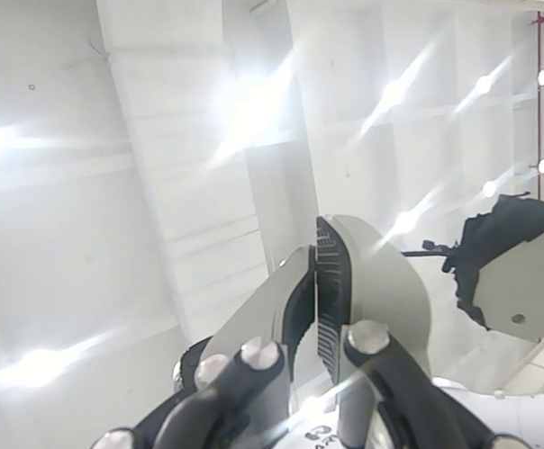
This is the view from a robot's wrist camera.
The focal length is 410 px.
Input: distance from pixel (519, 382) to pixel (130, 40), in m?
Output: 5.83 m or so.
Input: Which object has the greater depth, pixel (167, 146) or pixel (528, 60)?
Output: It's pixel (528, 60).
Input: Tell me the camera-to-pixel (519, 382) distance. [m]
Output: About 4.99 m from the camera.
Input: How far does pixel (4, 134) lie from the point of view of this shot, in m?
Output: 2.31 m.
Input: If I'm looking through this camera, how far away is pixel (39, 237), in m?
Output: Pixel (39, 237) sits about 2.46 m away.
